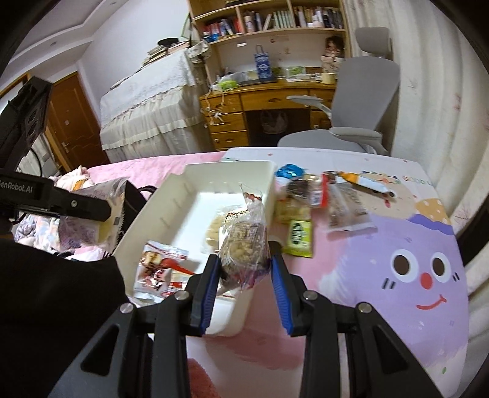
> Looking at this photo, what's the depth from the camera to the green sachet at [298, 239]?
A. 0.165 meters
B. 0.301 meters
B.
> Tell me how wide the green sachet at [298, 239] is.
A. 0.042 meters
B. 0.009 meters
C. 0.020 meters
A.
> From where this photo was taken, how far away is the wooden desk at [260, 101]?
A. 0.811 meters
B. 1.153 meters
B.
